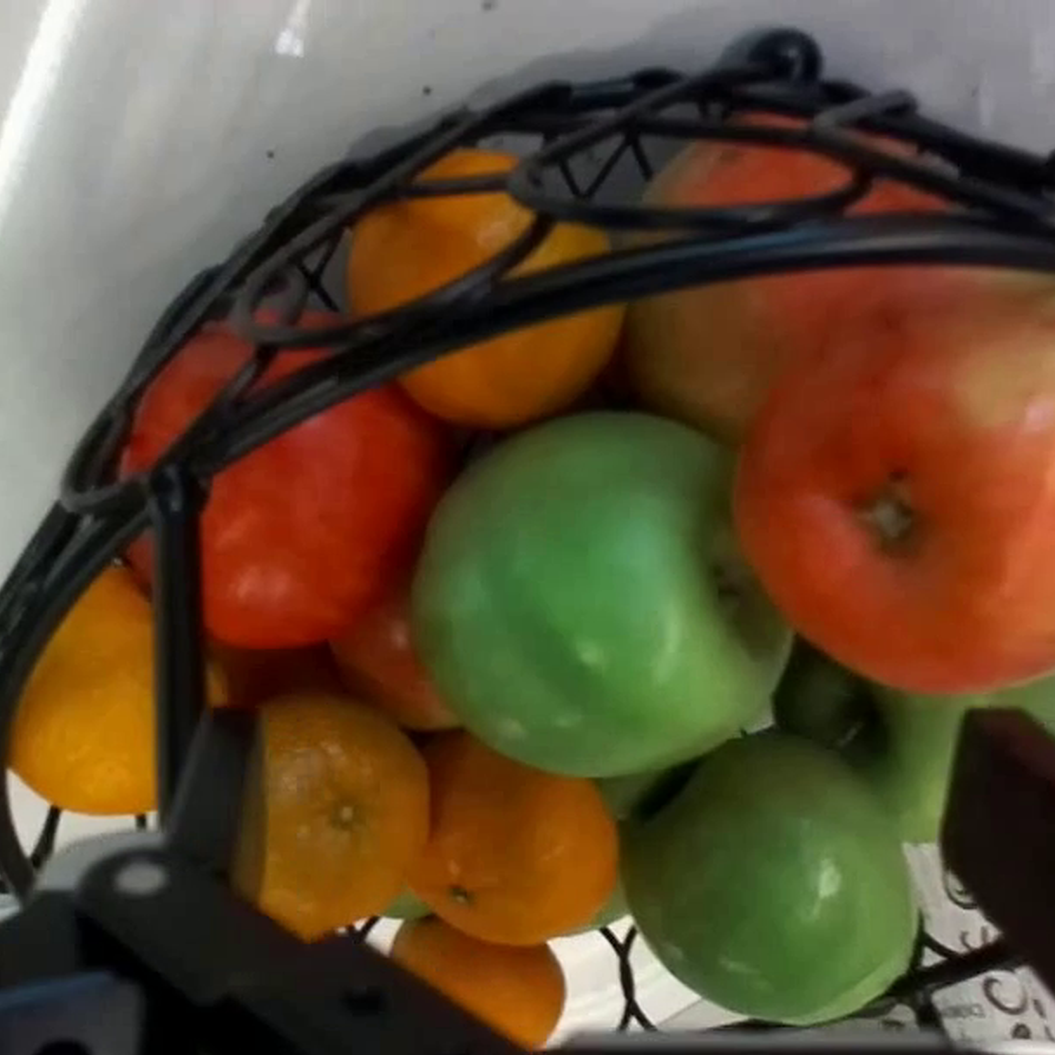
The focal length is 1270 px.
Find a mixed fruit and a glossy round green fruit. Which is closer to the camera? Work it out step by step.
Mixed fruit: at (519, 844), depth ≈ 30.0 cm
Glossy round green fruit: at (602, 589), depth ≈ 22.0 cm
Depths: 22.0 < 30.0
Closer: glossy round green fruit
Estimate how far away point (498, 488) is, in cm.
23.3
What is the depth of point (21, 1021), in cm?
11.1
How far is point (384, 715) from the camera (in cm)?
29.2
